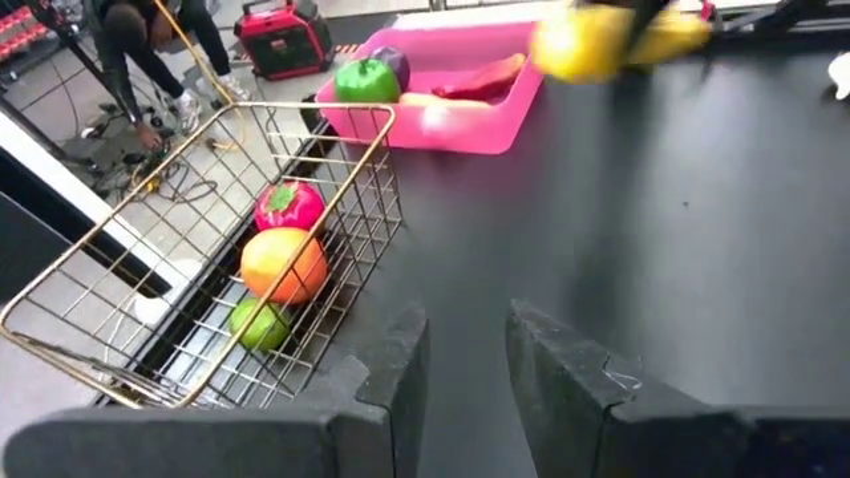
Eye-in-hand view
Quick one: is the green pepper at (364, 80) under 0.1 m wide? Yes
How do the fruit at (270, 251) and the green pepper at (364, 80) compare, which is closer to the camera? The fruit
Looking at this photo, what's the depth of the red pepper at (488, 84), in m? About 0.523 m
